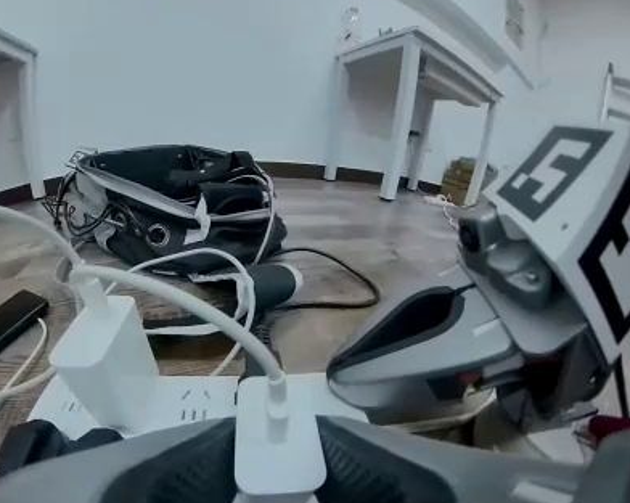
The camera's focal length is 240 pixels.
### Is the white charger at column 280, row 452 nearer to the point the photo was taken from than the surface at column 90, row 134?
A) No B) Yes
B) Yes

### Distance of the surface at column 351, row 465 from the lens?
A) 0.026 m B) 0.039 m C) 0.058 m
C) 0.058 m

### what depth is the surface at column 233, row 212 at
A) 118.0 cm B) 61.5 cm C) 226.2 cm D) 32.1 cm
D) 32.1 cm

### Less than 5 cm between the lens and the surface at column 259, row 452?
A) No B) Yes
A) No

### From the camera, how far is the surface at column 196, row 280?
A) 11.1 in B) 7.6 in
A) 11.1 in

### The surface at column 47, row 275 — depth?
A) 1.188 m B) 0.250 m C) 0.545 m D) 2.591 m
B) 0.250 m

